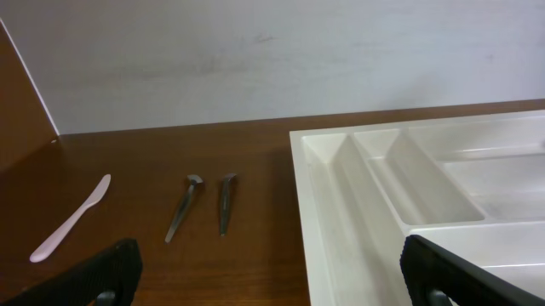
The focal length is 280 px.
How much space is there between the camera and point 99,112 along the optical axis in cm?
63.6

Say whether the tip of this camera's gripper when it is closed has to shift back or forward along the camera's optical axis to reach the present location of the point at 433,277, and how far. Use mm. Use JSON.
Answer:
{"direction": "back", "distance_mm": 18}

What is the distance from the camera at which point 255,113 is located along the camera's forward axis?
2.079ft

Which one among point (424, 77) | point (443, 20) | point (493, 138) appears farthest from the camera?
point (424, 77)

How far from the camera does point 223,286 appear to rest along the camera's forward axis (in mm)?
273

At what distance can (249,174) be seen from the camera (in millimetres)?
445

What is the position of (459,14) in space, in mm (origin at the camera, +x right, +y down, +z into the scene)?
(358, -269, 527)

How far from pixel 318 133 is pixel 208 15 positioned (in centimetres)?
32.8

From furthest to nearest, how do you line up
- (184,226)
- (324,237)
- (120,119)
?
(120,119)
(184,226)
(324,237)

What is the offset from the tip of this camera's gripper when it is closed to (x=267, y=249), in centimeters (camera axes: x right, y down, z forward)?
(-0.6, 7.4, 21.4)

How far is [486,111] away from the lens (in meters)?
0.572

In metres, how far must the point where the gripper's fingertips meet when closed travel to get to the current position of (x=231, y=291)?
0.203

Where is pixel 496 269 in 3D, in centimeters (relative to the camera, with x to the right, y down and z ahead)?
(21.0, 11.0, 25.8)

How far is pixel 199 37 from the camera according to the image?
0.558 m

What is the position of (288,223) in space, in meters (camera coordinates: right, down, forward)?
(0.018, 0.087, 0.342)

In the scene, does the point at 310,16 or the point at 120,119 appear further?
the point at 120,119

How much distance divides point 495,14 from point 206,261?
669 millimetres

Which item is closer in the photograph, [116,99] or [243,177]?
[243,177]

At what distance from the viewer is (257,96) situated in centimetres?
61.4

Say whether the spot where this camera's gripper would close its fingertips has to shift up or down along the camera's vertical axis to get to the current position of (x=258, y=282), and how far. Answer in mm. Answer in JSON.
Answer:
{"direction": "down", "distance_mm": 94}

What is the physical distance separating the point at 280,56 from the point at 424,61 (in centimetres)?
29.9

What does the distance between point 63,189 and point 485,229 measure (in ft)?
1.891

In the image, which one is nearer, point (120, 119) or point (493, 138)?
point (493, 138)

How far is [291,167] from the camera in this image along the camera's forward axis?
45.3 centimetres

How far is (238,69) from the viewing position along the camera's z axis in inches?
23.10

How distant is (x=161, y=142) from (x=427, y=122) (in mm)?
498

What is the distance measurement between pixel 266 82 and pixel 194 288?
17.32 inches
